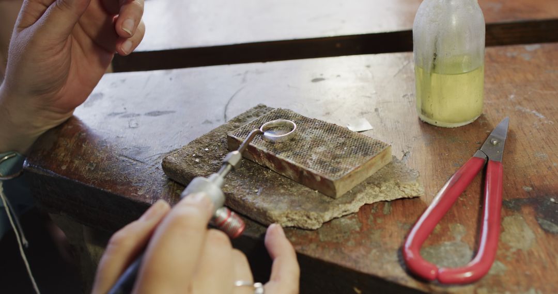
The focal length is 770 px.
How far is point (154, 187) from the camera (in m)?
0.471
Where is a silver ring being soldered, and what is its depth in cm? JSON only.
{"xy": [278, 136], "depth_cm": 45.3}
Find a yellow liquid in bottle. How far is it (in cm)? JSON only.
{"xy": [450, 95], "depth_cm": 49.5}
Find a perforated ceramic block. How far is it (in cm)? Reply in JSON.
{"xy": [315, 153], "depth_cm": 44.4}
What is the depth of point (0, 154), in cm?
56.1
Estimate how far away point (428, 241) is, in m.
0.406
